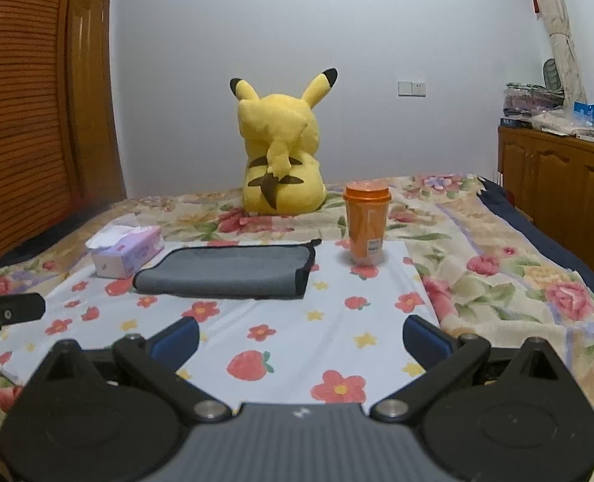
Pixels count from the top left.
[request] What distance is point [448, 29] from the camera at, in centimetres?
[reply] 137.6 cm
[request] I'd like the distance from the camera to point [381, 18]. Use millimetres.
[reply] 1425 mm
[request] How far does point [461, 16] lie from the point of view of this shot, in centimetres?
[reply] 132.2 cm
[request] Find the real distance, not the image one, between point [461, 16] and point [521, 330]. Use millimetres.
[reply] 1945 mm
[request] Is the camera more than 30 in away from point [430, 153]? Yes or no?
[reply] Yes
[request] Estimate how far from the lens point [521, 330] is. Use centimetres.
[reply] 31.8 cm
